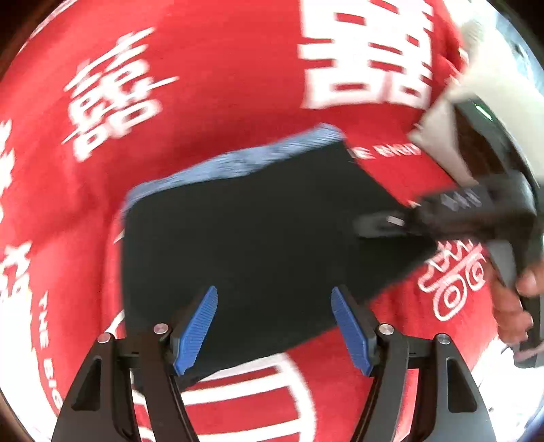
Of the spot at pixel <193, 117> and the spot at pixel <164, 365>, the camera is closer to the spot at pixel <164, 365>.
The distance between the lens and the spot at pixel <204, 166> is 204 millimetres.
Along the optical axis, the spot at pixel <349, 192> is offset behind the spot at pixel <303, 294> by 35 millimetres.
The spot at pixel <147, 282> sits 155 millimetres from the camera.
distance from the spot at pixel <349, 192> to the spot at pixel <204, 166> is roughly 149 millimetres
